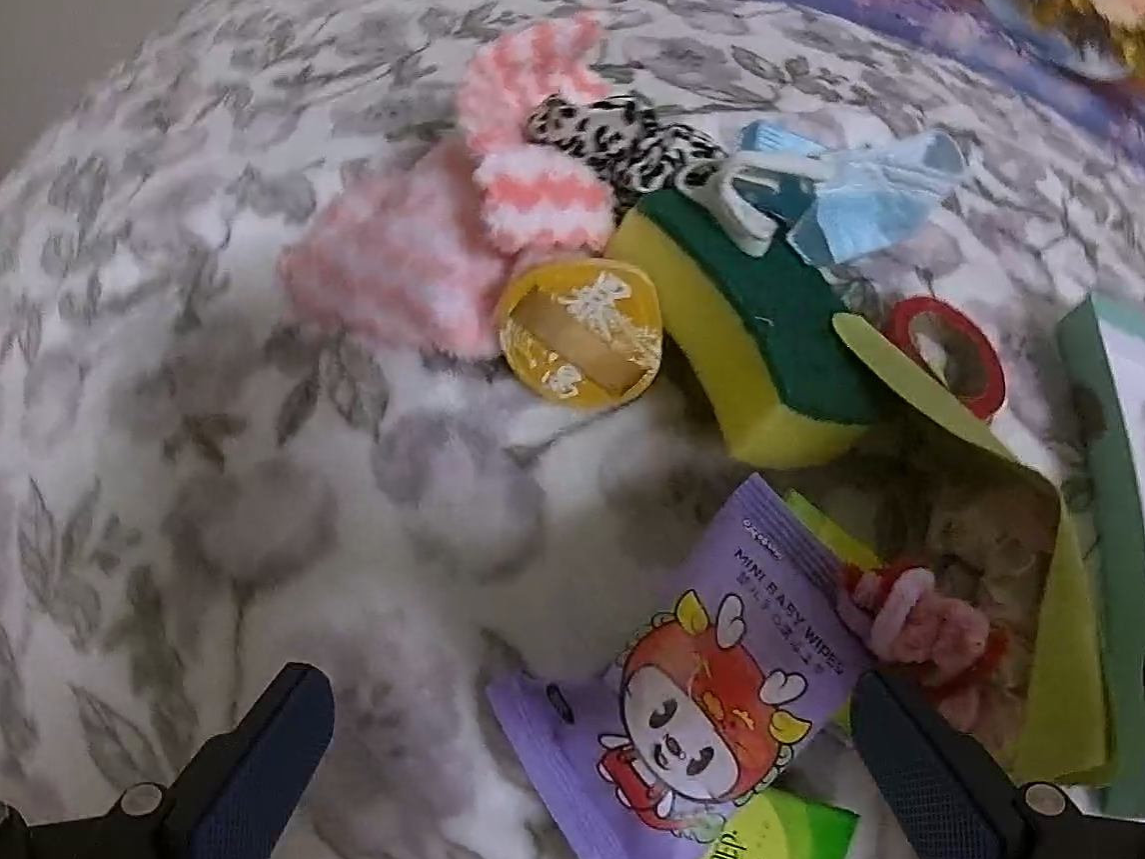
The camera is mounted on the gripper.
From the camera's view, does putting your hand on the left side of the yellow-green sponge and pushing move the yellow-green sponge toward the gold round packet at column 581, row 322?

no

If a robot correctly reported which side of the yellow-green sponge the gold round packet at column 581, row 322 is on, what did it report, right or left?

left

